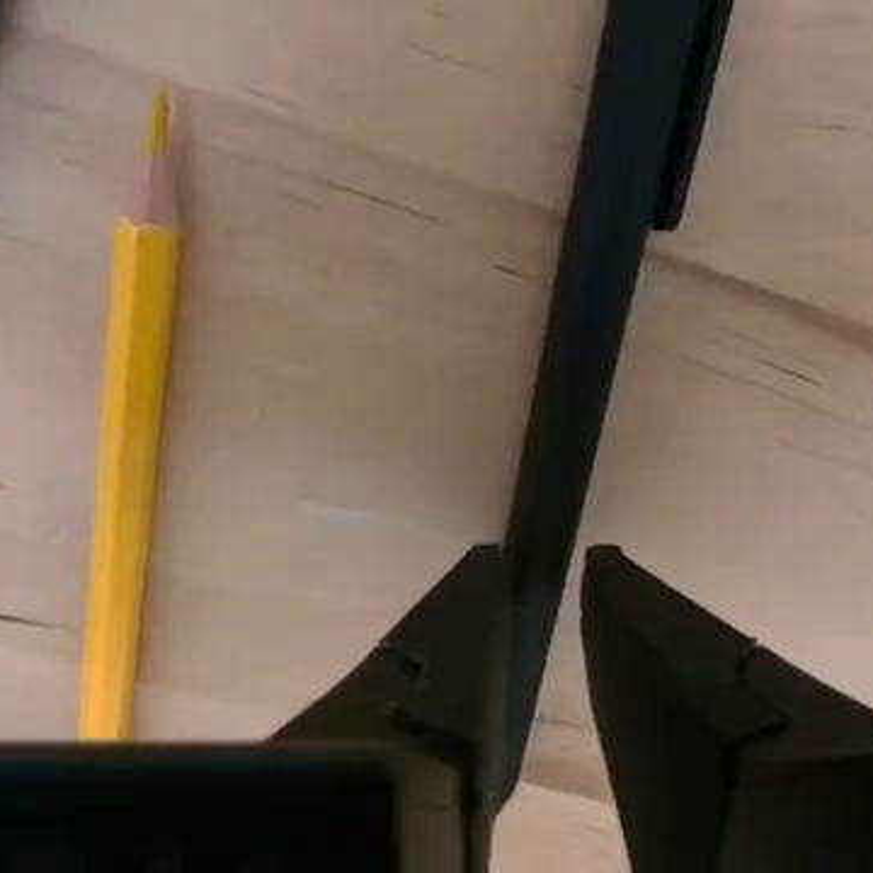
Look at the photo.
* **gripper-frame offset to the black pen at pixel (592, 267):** right by 0.4cm, up by 4.2cm, forward by 0.3cm
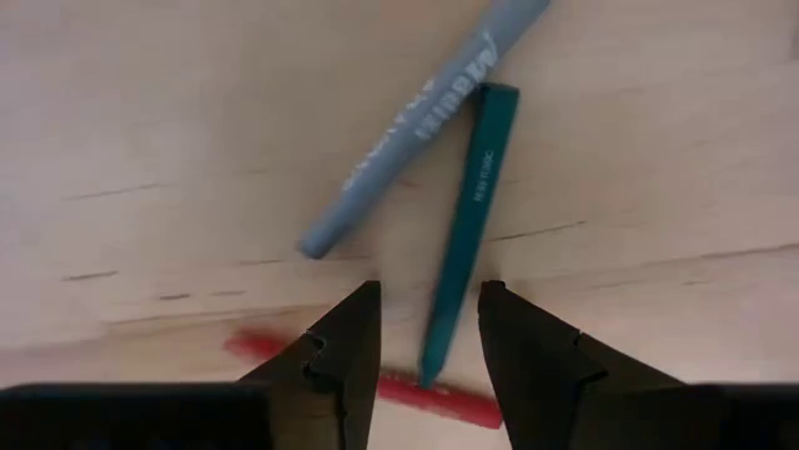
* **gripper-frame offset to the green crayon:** right by 0.7cm, up by 2.1cm, back by 0.4cm
